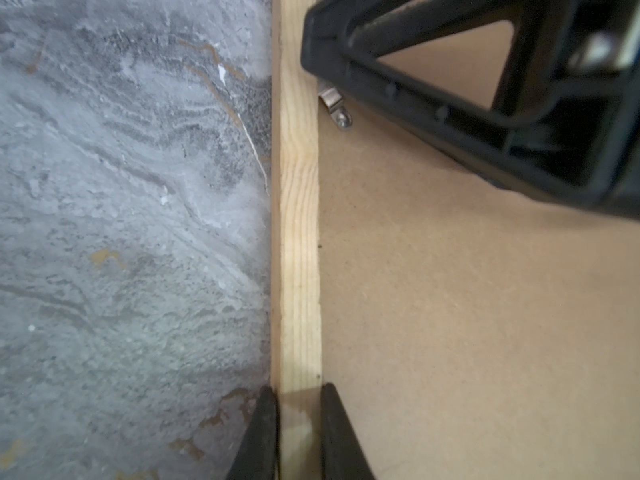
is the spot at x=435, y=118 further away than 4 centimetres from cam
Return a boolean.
True

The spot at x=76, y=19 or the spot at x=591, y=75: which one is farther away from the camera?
The spot at x=76, y=19

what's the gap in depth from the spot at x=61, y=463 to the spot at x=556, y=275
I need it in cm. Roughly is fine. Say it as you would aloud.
Five centimetres

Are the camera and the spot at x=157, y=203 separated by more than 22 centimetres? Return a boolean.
False

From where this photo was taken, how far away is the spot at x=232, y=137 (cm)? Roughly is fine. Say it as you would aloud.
Eleven centimetres

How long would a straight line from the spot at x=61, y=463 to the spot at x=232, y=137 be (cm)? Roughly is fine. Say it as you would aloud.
Twelve centimetres

